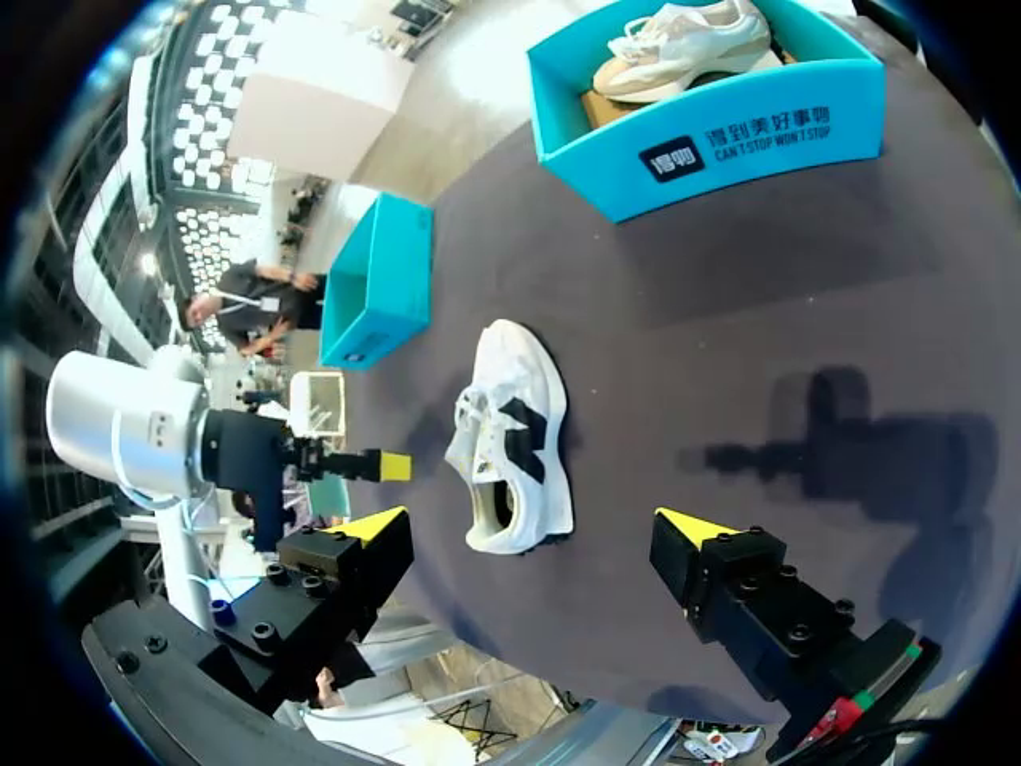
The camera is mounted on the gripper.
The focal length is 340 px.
Question: Tell me how far it is between the shoebox near (x=377, y=278) and the shoe near (x=508, y=415). (Unit: centimetres) Round it. Leave out the unit.
Answer: 39

Question: Does the shoe near (x=508, y=415) measure wider than 7 cm across?
Answer: yes

Question: How far back from the lens is the shoe near (x=508, y=415), in centimetres? Round it. Leave out the unit.
Answer: 37

